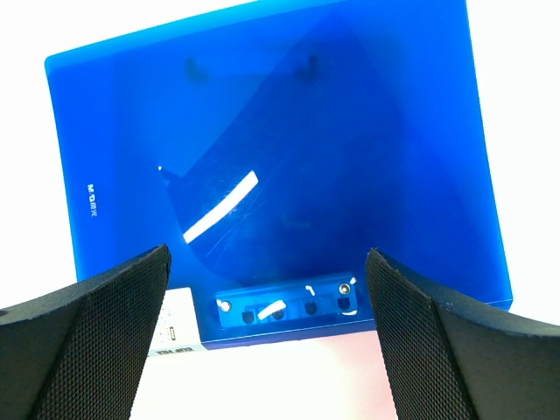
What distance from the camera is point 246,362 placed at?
0.26m

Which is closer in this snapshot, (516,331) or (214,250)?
(516,331)

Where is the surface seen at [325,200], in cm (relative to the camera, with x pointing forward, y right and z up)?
(24.4, 3.4, 0.8)

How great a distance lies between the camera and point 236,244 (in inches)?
9.86

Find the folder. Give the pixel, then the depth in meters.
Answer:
(289, 131), 0.246 meters

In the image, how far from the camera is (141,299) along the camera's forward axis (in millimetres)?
120

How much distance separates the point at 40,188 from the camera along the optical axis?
0.27 metres

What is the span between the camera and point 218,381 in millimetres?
265

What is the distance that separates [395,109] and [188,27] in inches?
6.39

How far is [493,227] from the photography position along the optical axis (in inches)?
9.23

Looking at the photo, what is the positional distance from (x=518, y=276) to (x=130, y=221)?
0.930 feet

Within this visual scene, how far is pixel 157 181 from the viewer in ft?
0.84

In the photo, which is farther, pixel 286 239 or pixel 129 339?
pixel 286 239

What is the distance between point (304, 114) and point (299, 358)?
0.18m

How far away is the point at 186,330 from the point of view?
0.25 m

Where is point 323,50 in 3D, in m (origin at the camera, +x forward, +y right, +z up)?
(0.242, 0.032, 0.115)

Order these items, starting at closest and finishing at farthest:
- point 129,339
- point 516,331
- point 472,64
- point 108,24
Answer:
point 516,331 < point 129,339 < point 472,64 < point 108,24

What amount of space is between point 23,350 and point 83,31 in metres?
0.28
